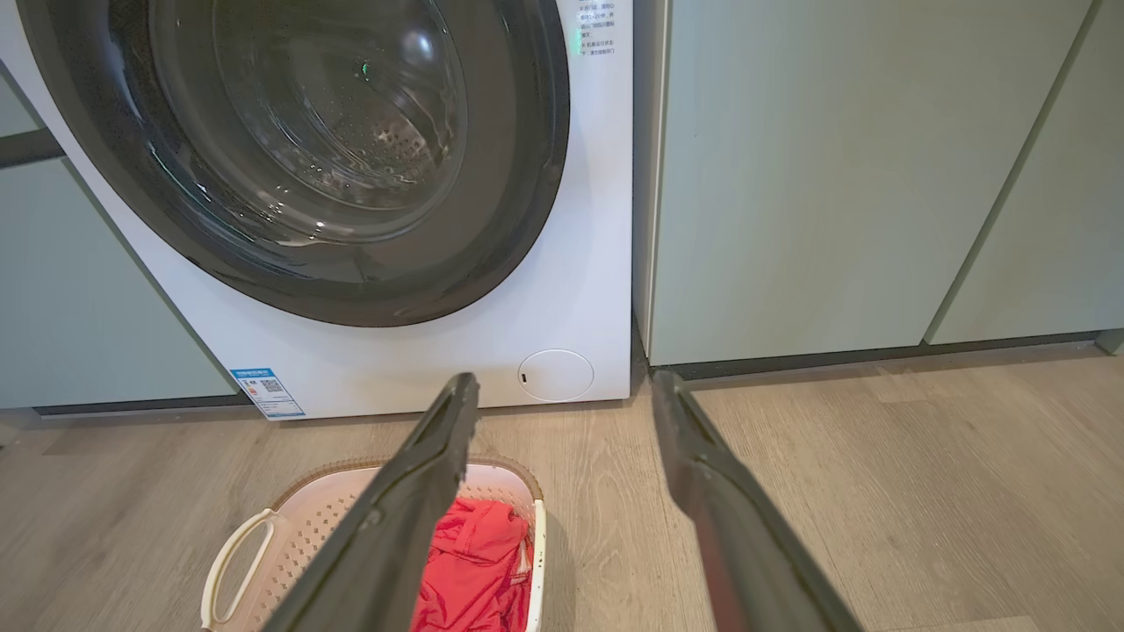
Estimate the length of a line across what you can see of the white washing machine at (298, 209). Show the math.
Actual size ~ 60.1 cm
Endpoints: (105, 209), (630, 209)
Size in the image = 630 - 105 = 525 px
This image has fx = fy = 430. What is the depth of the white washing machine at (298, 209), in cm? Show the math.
Distance from the camera = focal length * actual size / size in the image = 430 * 60.1 / 525 = 49.2 cm
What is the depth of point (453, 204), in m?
0.457
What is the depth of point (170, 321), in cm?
59.5
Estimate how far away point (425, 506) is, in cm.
7.8
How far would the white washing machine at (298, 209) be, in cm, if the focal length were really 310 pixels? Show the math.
Distance from the camera = focal length * actual size / size in the image = 310 * 60.1 / 525 = 35.5 cm
